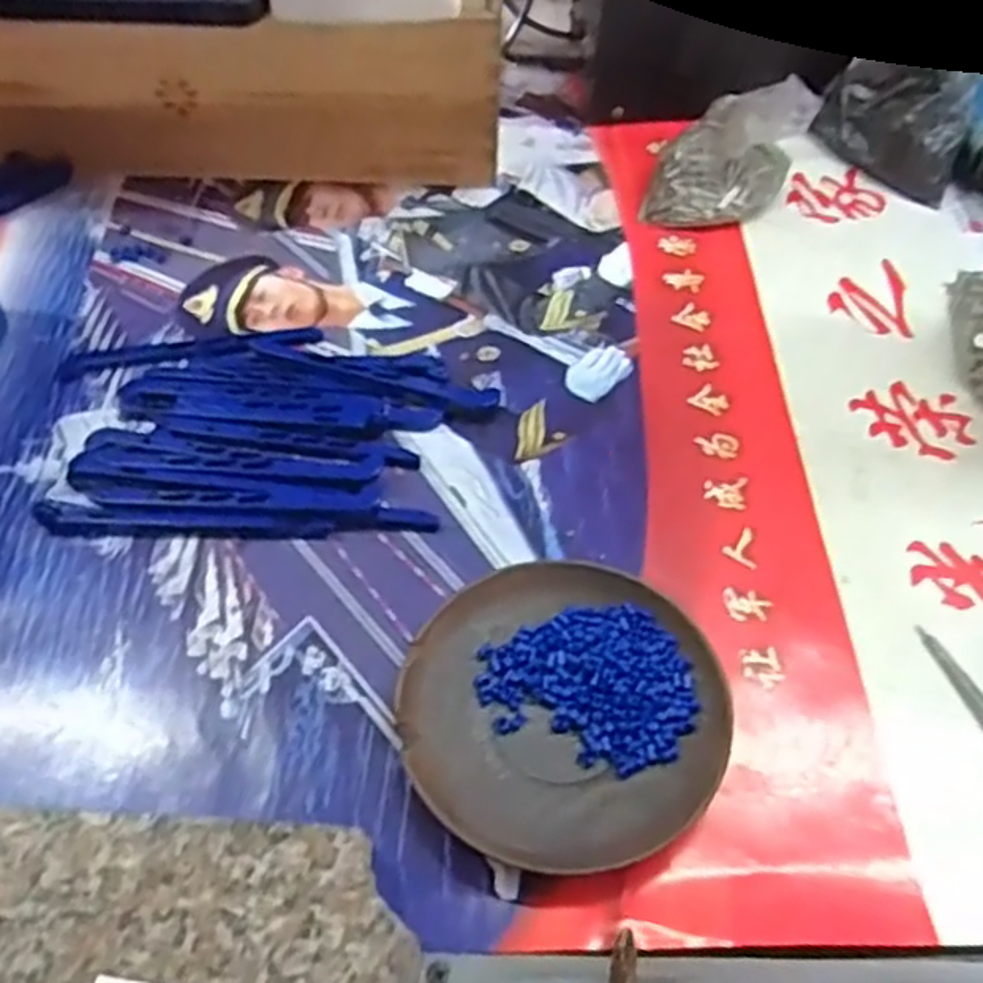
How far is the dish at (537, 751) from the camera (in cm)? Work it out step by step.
Edge pixels: (396, 717), (733, 717)
Real size ≈ 12.3 cm
Size in the image = 733 − 396 = 337 px
Focal length ≈ 930 px
Depth = focal length × real size / size in the image = 930 × 12.3 / 337 = 33.9 cm
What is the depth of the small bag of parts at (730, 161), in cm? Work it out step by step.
Edge pixels: (649, 225), (804, 84)
Real size ≈ 11.3 cm
Size in the image = √((804 − 649)² + (225 − 84)²) = 210 px
Depth = focal length × real size / size in the image = 930 × 11.3 / 210 = 50.0 cm
